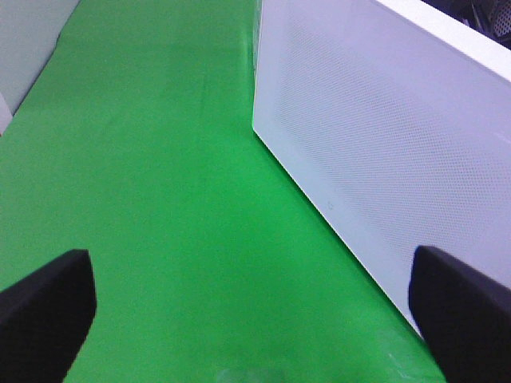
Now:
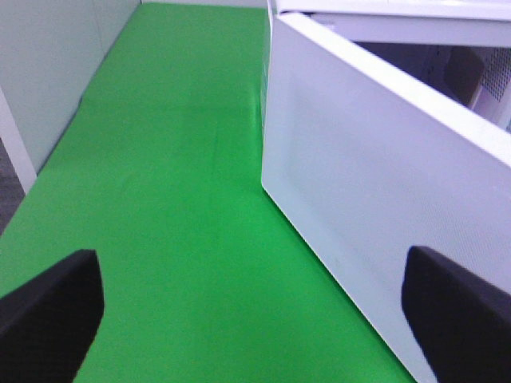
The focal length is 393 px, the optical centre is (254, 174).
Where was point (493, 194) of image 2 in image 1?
[503, 124]
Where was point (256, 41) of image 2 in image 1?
out of view
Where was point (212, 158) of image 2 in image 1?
[200, 100]
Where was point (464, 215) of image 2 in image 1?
[468, 150]
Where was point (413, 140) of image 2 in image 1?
[417, 68]
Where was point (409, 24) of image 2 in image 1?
out of view
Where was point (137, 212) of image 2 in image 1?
[121, 155]
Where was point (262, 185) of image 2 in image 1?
[253, 128]
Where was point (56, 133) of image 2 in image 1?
[32, 71]
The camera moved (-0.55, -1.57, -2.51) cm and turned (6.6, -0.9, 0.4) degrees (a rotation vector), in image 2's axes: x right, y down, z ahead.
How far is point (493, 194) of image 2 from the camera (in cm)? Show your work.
Same point in image 1: (503, 124)
Lens distortion: small
Corrected for the turn = (503, 124) rotated by (-6.6, 0.9, -0.4) degrees = (509, 168)
Shift in y = 168 − 194 = -26 px
Pixels from centre = 168 − 174 = -6 px
Depth = (focal length × move down − pixels from centre × move ahead) / shift = (393 × (-1.57) − (-6) × (-2.51)) / (-26) = (-617.01 − 15.06) / (-26) = -632.07 / (-26) = 24.3 cm
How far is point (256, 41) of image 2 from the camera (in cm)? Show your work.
Same point in image 1: out of view, so can't triangulate
Depth ≈ 99.2 cm
